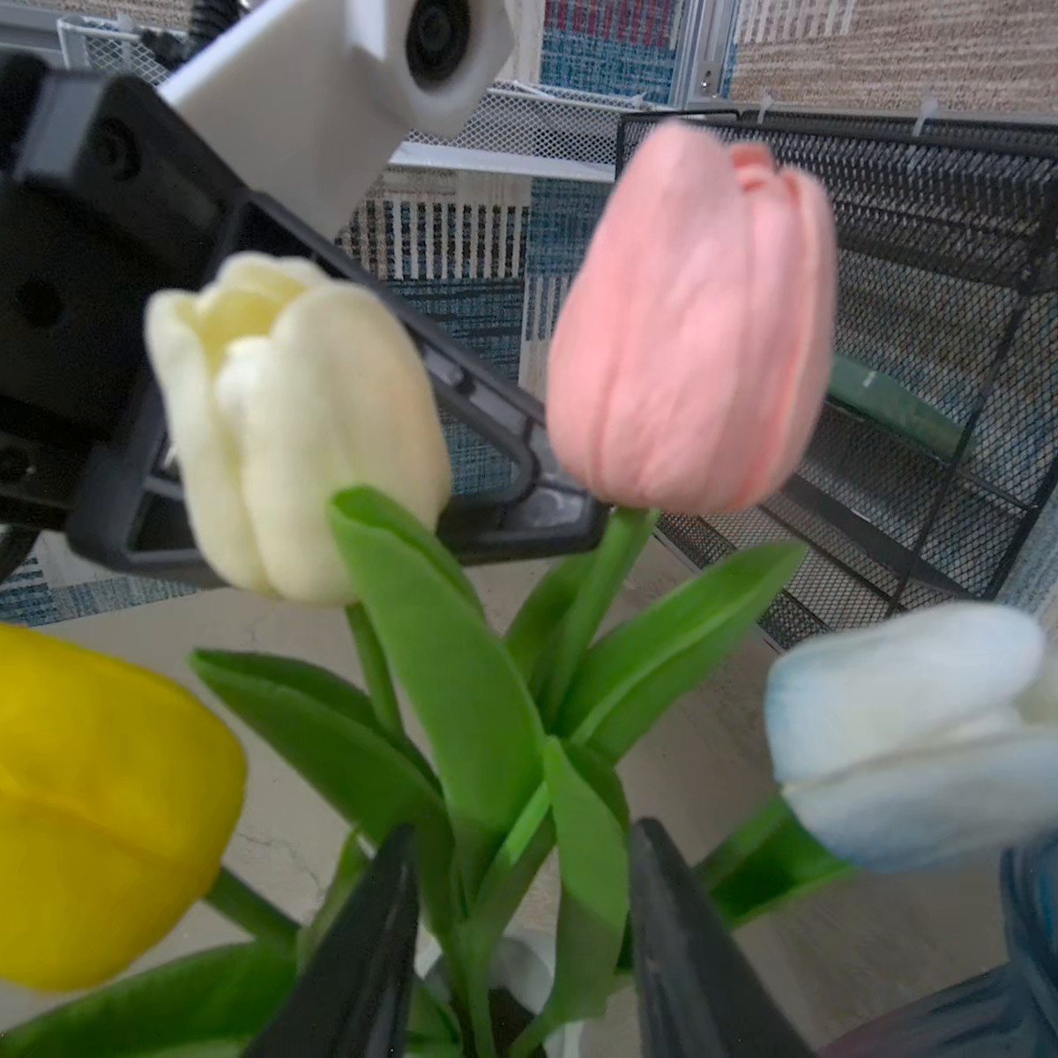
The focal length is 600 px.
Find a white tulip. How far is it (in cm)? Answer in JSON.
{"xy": [286, 361], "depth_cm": 7.1}
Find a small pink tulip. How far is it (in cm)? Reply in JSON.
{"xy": [697, 317], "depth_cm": 7.5}
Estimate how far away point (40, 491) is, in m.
0.095
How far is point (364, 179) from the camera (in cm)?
14.9
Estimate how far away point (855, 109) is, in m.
0.451
